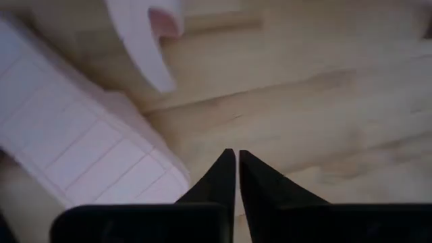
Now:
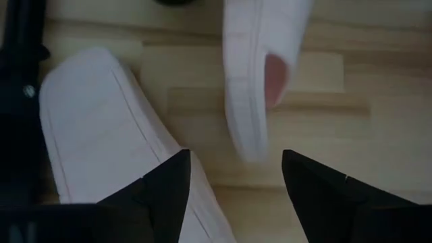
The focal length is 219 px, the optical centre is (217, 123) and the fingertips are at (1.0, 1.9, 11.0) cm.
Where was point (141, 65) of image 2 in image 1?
[32, 13]
